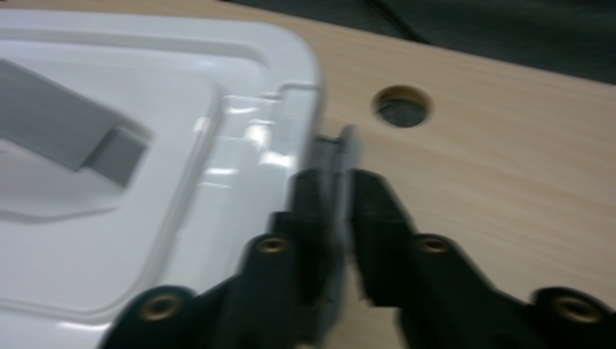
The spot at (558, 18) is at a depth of 48.8 inches.
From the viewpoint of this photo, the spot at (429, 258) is 2.6 inches away.
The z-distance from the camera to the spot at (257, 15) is 14.5 inches.
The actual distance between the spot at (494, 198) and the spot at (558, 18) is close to 57.5 inches.
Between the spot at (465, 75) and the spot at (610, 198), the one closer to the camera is the spot at (610, 198).
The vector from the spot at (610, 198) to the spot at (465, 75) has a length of 5.9 inches.
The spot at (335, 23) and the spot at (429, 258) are 55.6 inches apart.
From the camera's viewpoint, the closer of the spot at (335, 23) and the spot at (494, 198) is the spot at (494, 198).
